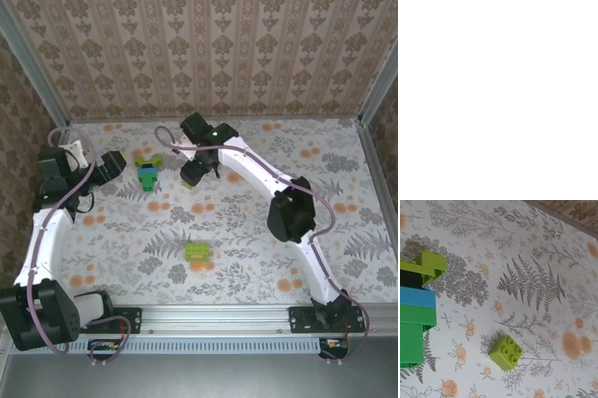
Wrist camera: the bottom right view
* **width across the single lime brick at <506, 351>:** 3.9 cm.
